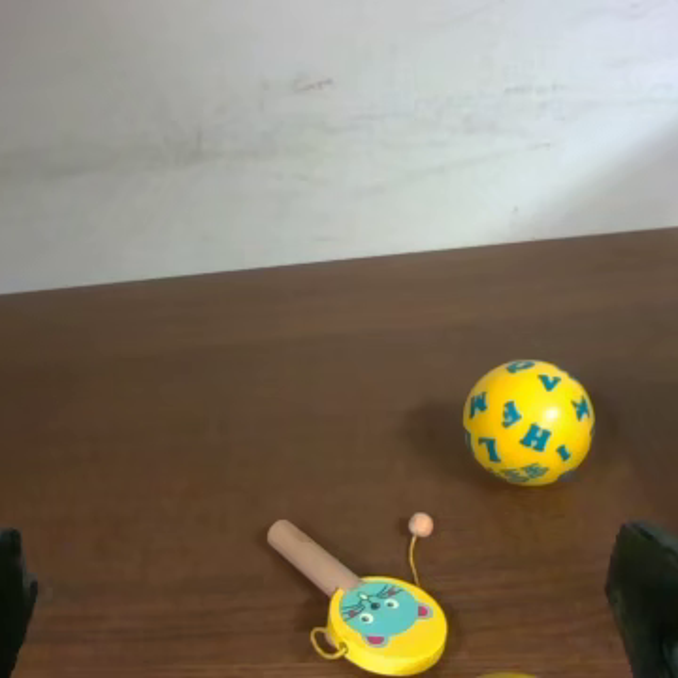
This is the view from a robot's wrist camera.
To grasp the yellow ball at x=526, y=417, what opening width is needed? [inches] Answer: Around 2.5 inches across.
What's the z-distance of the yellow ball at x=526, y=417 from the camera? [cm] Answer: It's roughly 29.8 centimeters from the lens.
